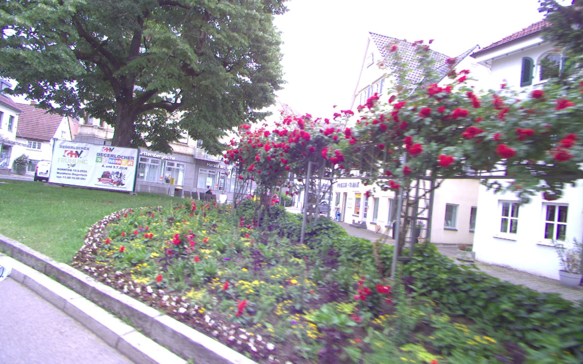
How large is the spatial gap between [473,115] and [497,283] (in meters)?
7.17

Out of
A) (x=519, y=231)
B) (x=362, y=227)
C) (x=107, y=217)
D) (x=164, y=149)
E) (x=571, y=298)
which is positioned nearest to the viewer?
(x=107, y=217)

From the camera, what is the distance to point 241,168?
9.70m

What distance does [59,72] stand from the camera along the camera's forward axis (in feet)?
25.4

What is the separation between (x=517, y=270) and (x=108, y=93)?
19529 mm

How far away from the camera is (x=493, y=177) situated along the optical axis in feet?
9.88

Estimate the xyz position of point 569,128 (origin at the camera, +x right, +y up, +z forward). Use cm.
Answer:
(208, 45, 225)

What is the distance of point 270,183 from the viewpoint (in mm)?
7846

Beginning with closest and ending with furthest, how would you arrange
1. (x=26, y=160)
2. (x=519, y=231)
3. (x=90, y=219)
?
(x=90, y=219), (x=519, y=231), (x=26, y=160)

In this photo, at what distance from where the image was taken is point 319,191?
5.77m

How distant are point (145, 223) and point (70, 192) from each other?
7.21 m

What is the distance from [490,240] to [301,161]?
880 centimetres

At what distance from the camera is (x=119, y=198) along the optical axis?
11122 mm

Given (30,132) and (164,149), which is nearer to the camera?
(164,149)

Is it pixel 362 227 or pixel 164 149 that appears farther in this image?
pixel 362 227

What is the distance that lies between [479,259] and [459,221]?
403 centimetres

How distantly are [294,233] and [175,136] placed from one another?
14966 mm

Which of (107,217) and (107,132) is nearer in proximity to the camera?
(107,217)

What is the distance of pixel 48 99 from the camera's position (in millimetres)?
14942

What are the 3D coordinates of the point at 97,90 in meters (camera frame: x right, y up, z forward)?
(-9.22, 4.53, 14.16)

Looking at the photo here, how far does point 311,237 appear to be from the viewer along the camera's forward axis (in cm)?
578

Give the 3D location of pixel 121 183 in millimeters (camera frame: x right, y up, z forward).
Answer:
(-7148, 248, 12527)

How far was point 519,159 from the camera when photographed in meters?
2.30
